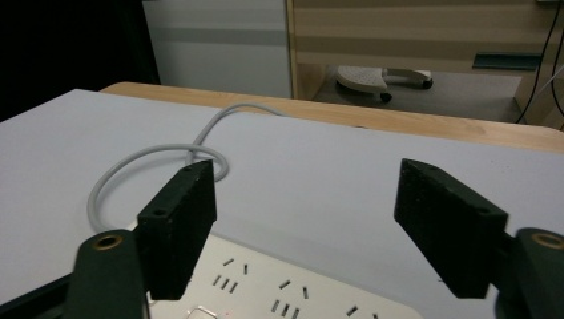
> Guess how far the surface at (x=530, y=39) is from the lens. No need to be exact.
Approximately 106 cm
> Guess how far the surface at (x=112, y=239) is from the lens. No need to be exact.
Approximately 7 cm
> Guess how far the surface at (x=323, y=245) is from the lens. No need to be exact.
Approximately 23 cm
> Guess how far the surface at (x=172, y=17) is from the lens. No need to be exact.
Approximately 142 cm
> Guess how far the surface at (x=499, y=170) is from the lens. No need to be exact.
Approximately 28 cm
> Guess how far the surface at (x=321, y=146) is from the lens. No need to be exact.
Approximately 34 cm
